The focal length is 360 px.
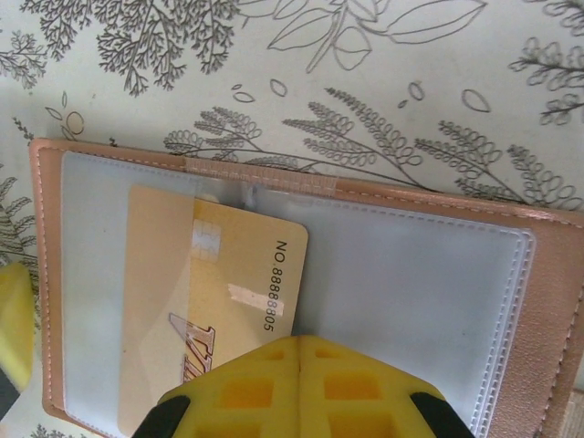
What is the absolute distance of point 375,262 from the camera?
91 mm

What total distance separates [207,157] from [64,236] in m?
0.06

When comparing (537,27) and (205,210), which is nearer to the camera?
(537,27)

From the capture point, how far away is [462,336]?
88 mm

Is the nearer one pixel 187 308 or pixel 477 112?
pixel 477 112

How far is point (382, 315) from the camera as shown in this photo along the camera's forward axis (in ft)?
0.31

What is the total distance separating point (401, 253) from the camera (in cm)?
8.9

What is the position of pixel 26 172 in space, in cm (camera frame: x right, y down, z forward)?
(-9.7, -1.7, 12.7)

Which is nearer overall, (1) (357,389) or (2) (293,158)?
(1) (357,389)

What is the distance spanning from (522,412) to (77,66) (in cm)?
16.1

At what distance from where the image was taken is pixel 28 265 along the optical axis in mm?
134

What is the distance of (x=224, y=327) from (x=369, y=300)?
0.04 meters

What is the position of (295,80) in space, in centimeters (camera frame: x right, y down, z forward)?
(0.0, -3.6, 9.2)

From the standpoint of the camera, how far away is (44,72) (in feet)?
0.39

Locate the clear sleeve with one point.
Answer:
[410, 291]

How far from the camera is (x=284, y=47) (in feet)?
0.30

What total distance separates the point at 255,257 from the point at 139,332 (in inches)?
2.08

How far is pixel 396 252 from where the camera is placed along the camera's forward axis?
8.9 cm
